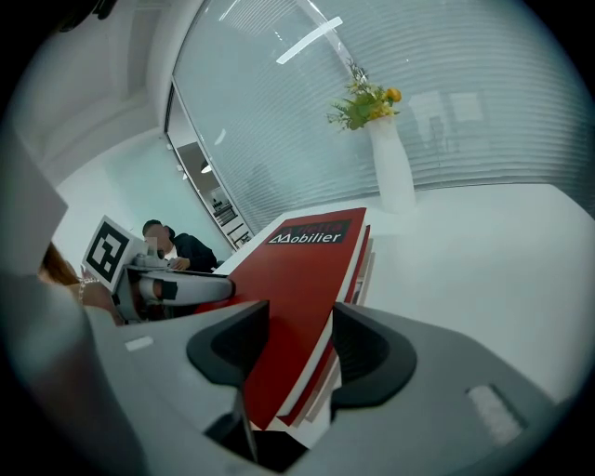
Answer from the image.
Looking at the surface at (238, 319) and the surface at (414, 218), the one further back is the surface at (414, 218).
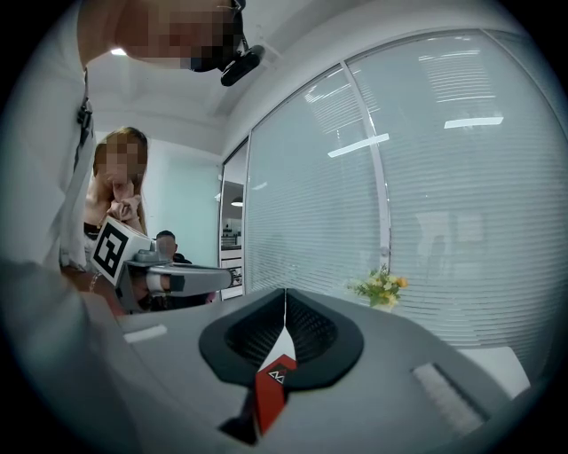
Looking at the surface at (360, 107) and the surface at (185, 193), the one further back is the surface at (185, 193).
